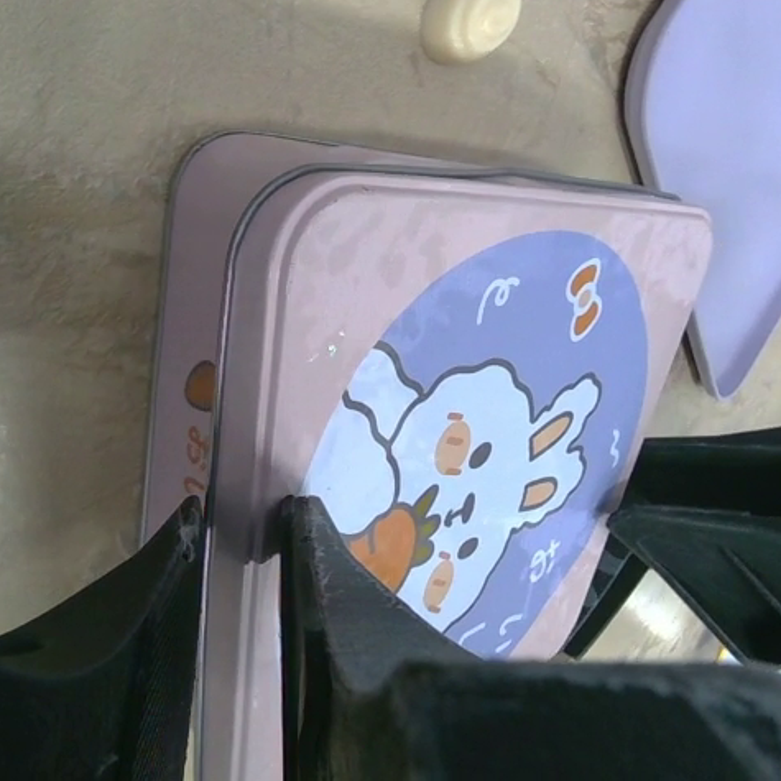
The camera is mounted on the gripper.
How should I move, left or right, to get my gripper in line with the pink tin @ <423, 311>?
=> right
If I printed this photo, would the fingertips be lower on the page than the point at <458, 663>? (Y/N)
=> N
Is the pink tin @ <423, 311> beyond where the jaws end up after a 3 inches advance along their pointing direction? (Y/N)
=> N
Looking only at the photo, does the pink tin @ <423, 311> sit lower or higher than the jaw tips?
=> higher
